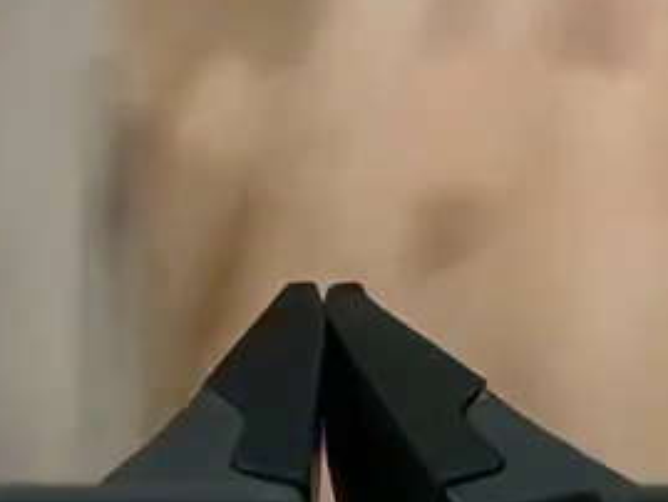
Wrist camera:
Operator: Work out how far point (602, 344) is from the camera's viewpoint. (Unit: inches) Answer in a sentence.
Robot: As far as I can tell, point (602, 344) is 11.8 inches from the camera.
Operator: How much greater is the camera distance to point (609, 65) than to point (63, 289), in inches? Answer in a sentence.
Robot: Measured from the camera, point (609, 65) sits behind point (63, 289) by 3.9 inches.
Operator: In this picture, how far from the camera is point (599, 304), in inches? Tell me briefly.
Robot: Along the camera's viewing axis, point (599, 304) is 12.1 inches out.
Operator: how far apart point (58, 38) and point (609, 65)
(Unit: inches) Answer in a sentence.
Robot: Measured in 3D, the distance from point (58, 38) to point (609, 65) is 9.6 inches.
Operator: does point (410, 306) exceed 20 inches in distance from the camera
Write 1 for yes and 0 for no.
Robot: 0
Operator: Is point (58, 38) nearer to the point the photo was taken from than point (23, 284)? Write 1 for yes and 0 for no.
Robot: 0
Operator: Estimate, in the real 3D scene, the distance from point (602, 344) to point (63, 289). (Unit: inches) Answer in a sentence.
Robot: The real-world distance between point (602, 344) and point (63, 289) is approximately 7.5 inches.
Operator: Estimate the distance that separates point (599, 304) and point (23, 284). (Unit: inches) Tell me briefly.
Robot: The distance of point (599, 304) from point (23, 284) is about 8.1 inches.
